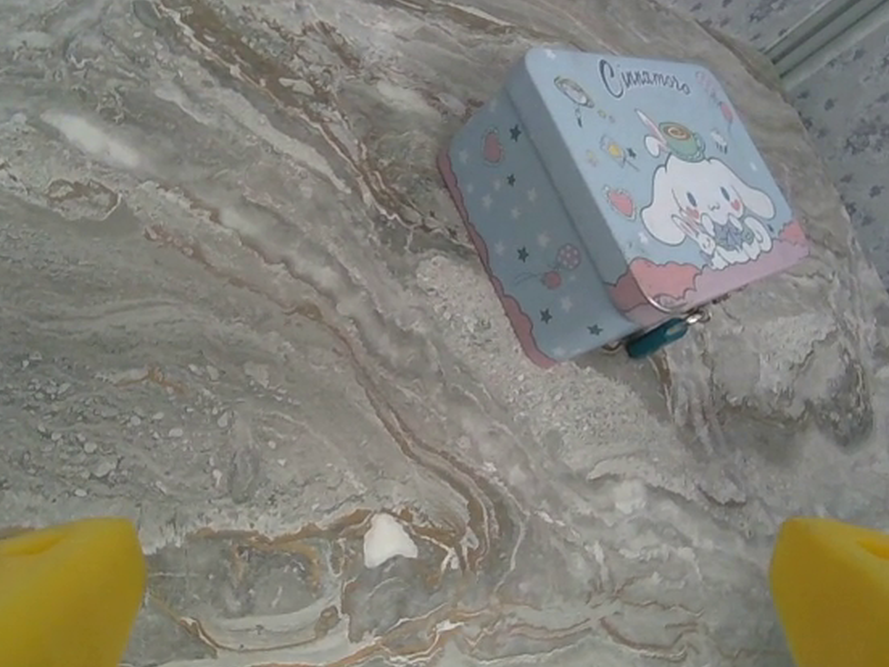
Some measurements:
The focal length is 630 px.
### Suppose the tiny teal padlock @ (659,337) was the goal and the gripper had been traveling to the right as the camera sees it. Has it overshot or stopped short?
stopped short

### Is the right half of the image free of the part of the light blue cartoon-printed tin @ (624,195)?
no

